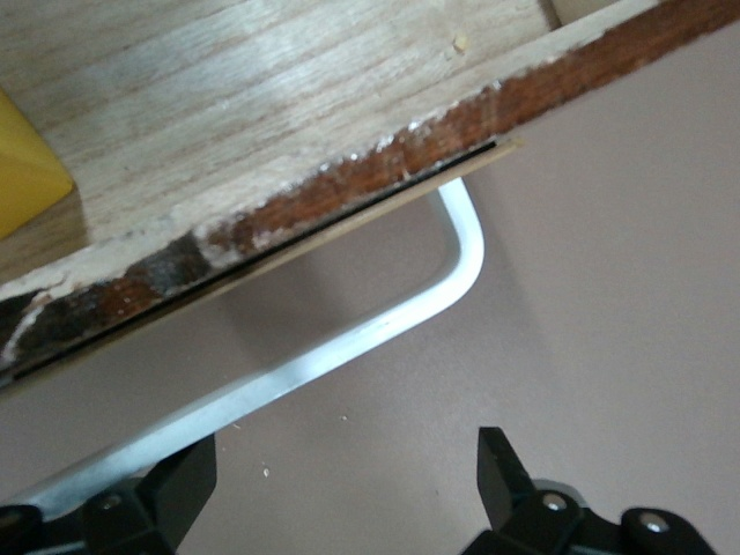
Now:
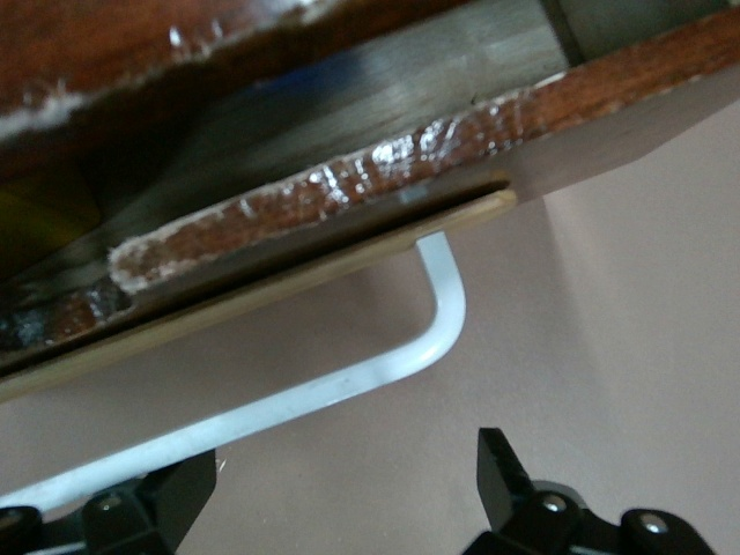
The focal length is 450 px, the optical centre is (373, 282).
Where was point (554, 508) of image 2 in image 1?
on the gripper
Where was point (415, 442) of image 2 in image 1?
[331, 262]
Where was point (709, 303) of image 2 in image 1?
[583, 111]
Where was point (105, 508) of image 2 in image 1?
on the gripper
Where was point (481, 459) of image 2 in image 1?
on the gripper
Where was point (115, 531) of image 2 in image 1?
on the gripper
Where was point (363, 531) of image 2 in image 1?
[289, 352]
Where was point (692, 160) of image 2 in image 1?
out of view
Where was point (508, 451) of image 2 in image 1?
on the gripper
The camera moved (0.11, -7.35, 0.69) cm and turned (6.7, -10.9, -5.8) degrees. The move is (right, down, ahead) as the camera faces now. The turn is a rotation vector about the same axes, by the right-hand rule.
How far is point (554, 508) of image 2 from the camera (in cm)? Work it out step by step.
In image 1: it moves with the camera, so can't triangulate
Depth by eye ≈ 10.3 cm
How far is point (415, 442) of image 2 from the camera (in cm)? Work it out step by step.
In image 1: (331, 262)
Lens distortion: small
Corrected for the turn = (331, 262) rotated by (-6.7, 10.9, 5.8) degrees = (416, 315)
Shift in y = 315 - 442 = -127 px
Pixels from centre = 315 - 282 = 33 px
Depth = (focal length · move down - pixels from centre · move ahead) / shift = (450 · (-7.35) - 33 · 0.69) / (-127) = (-3307.5 - 22.77) / (-127) = -3330.27 / (-127) = 26.2 cm
